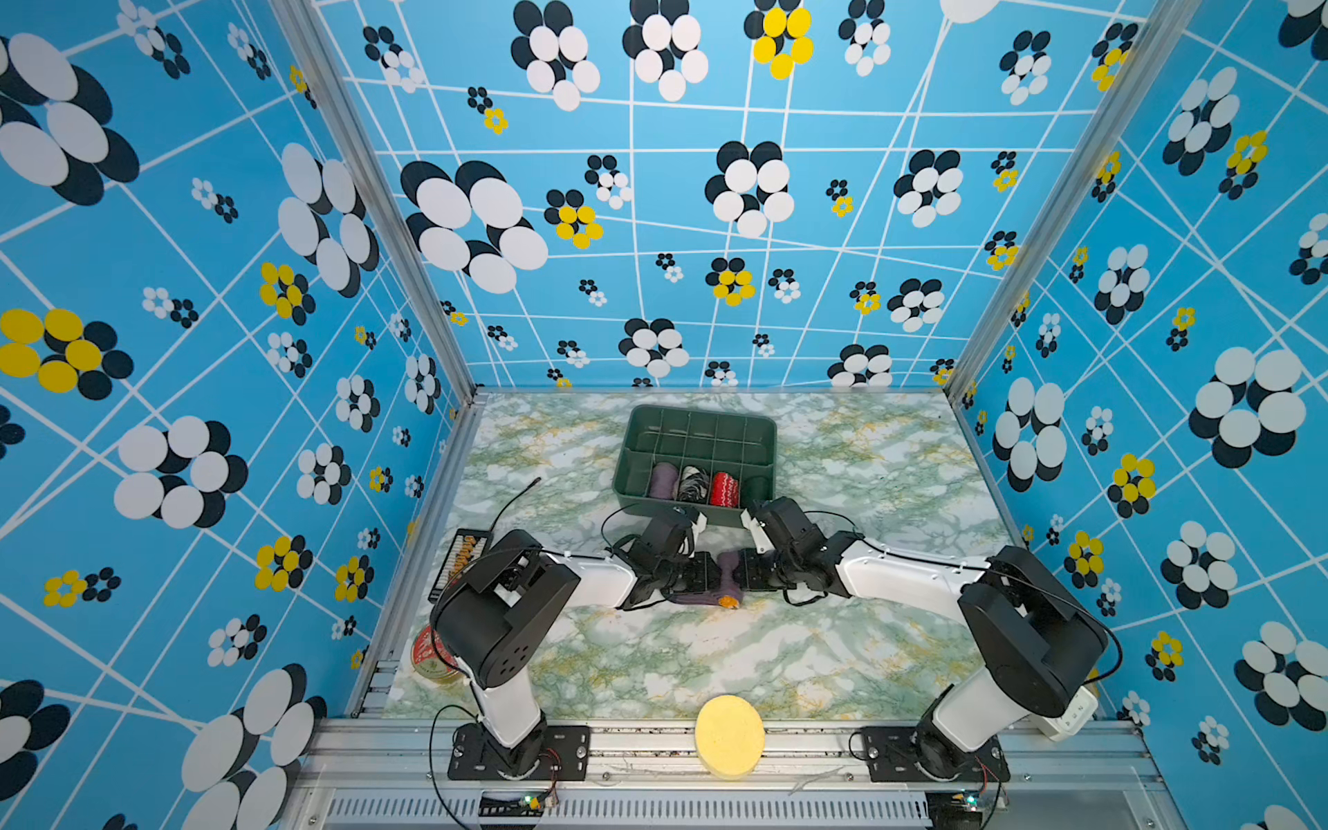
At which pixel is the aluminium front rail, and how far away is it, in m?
(394, 775), 0.736 m
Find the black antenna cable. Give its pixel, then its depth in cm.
(536, 481), 106.4 cm
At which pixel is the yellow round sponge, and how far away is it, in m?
(730, 734), 0.737 m
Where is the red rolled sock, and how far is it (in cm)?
(725, 487), 98.4 cm
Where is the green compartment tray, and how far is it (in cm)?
(721, 463), 100.8 cm
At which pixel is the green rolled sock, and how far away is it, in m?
(754, 487), 0.987 m
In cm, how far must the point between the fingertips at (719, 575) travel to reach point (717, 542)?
7.5
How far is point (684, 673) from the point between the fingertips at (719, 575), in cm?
17.4
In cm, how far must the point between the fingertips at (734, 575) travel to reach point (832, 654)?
20.3
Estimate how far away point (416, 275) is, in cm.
99.1
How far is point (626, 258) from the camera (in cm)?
101.1
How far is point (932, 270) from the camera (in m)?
1.01
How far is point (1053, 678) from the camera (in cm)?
44.2
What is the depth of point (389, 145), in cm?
84.0
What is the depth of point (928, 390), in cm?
125.1
